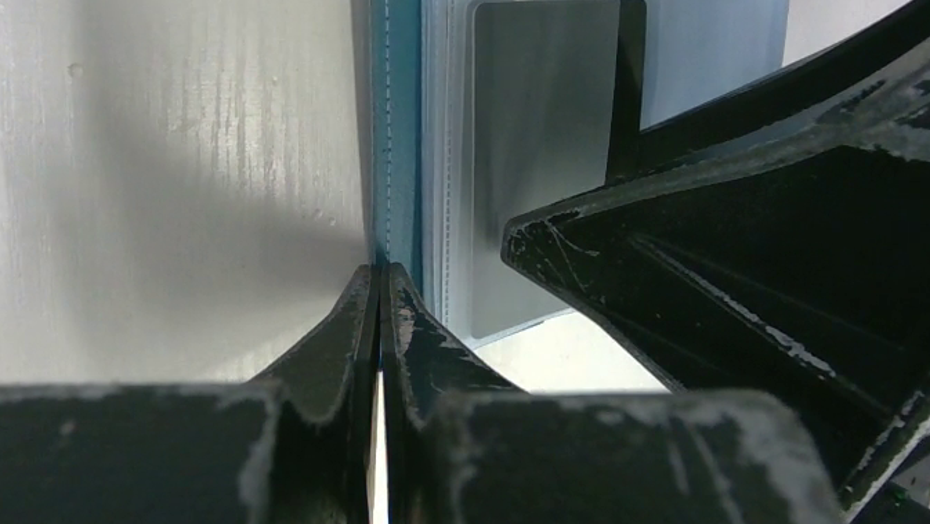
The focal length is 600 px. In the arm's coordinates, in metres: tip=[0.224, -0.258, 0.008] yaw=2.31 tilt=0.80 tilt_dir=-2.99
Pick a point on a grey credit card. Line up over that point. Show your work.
Grey credit card: pixel (556, 47)
Going straight down, the gripper lands at: (373, 270)
Gap right in the picture ≈ 0.043 m
Gap up in the picture ≈ 0.055 m
Picture right, in the arm's axes = (cos(yaw), sin(yaw)) = (cos(2.31), sin(2.31)) = (-0.674, 0.739)
Picture up, in the arm's axes = (-sin(yaw), cos(yaw)) = (-0.739, -0.674)
Move = gap right × picture right + gap up × picture up = 0.043 × (-0.674, 0.739) + 0.055 × (-0.739, -0.674) = (-0.070, -0.005) m
New position = tip + move = (0.224, -0.258) + (-0.070, -0.005) = (0.154, -0.263) m
Length of the move = √((-0.070)² + (-0.005)²) = 0.070 m
Already lined up (within 0.02 m)? 0.070 ≥ 0.02, so no
